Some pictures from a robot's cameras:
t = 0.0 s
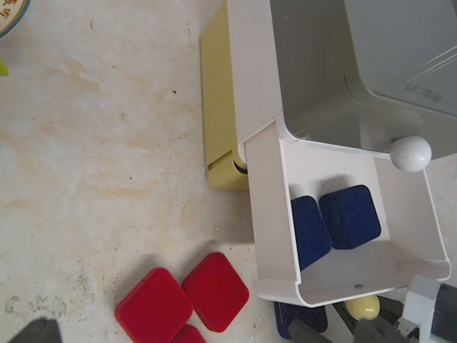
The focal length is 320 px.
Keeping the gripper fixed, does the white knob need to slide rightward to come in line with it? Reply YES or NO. NO
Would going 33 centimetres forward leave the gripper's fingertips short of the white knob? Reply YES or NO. NO
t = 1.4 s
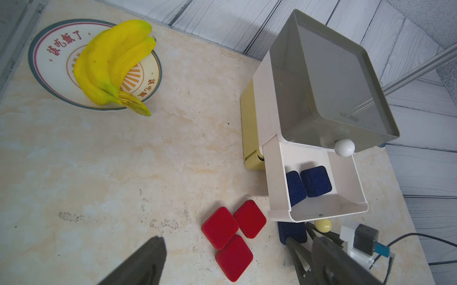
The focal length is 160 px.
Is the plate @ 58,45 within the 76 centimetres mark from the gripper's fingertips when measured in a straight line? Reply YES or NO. YES
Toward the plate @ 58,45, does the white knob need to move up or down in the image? up
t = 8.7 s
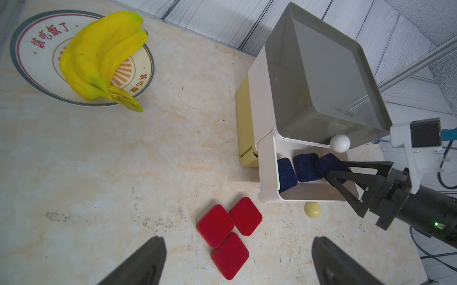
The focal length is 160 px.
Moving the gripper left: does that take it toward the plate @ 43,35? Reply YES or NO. YES
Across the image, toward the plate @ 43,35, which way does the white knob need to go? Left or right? left
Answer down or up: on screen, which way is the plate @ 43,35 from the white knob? up
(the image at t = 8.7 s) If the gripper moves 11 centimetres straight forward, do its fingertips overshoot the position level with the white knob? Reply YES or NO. NO
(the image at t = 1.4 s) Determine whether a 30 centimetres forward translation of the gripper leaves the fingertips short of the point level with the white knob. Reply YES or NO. NO
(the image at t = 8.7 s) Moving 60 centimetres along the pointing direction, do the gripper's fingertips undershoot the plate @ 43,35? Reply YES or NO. NO
